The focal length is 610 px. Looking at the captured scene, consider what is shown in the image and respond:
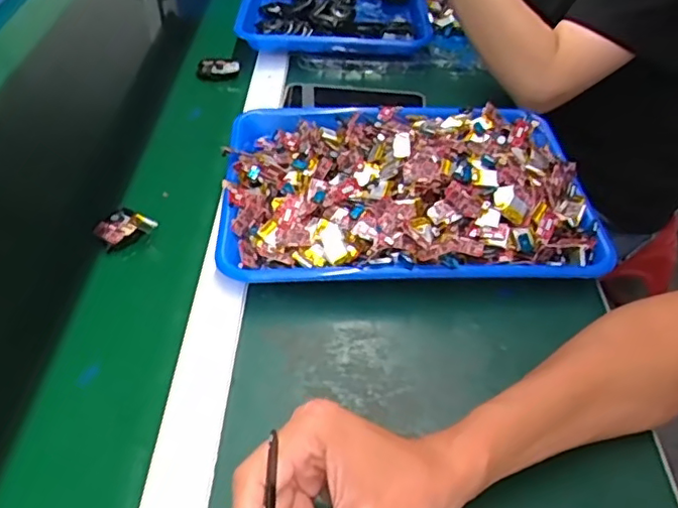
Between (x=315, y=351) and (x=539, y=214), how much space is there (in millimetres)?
214

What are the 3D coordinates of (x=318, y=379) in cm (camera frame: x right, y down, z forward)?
(-1.5, 9.2, 44.9)

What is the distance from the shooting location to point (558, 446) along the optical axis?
378 millimetres

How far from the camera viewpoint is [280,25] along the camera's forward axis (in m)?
0.78

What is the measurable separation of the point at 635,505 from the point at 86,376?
0.38m

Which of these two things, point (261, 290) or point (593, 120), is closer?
point (261, 290)

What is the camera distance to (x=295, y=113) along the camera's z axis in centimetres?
64.7

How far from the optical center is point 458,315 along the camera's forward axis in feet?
1.61

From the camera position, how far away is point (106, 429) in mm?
419

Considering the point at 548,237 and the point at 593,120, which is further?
the point at 593,120

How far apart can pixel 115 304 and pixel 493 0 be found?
19.47 inches

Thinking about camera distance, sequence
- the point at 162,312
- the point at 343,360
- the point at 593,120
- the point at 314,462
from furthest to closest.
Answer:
the point at 593,120, the point at 162,312, the point at 343,360, the point at 314,462

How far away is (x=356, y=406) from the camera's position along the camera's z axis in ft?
1.43

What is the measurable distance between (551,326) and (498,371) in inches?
2.41

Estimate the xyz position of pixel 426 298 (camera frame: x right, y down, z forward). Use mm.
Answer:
(71, 36, 498)

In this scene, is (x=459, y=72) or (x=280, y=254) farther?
(x=459, y=72)

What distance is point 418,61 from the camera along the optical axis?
2.548ft

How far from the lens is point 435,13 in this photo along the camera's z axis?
0.86 m

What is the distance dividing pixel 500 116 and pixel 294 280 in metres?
0.31

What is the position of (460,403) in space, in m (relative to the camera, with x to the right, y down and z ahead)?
(0.087, 0.107, 0.440)

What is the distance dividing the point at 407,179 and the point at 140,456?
0.29 meters

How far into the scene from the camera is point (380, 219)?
1.668 feet

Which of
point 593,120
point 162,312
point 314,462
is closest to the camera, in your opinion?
point 314,462
